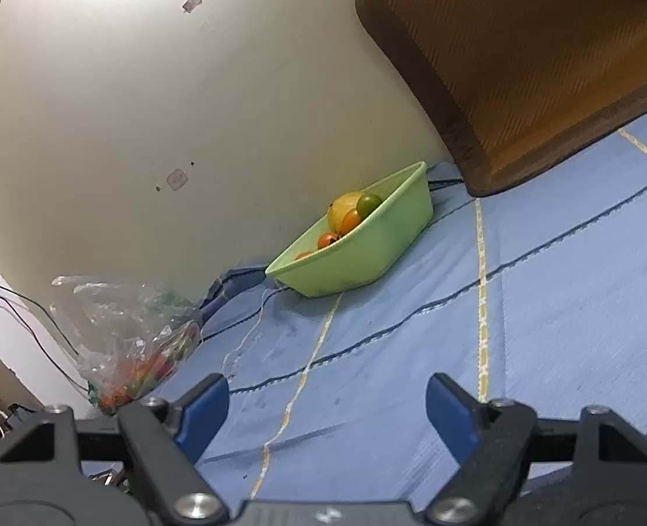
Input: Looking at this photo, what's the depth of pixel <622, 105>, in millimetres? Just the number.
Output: 315
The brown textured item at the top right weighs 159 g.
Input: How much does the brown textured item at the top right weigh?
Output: 159 g
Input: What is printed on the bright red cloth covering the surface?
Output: The cloth is blue, not red, with yellow and dark lines.
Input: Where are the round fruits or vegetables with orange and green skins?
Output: They are in the light green container on the blue cloth.
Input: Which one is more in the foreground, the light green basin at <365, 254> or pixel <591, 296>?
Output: pixel <591, 296>
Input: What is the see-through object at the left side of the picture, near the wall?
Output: A clear plastic bag
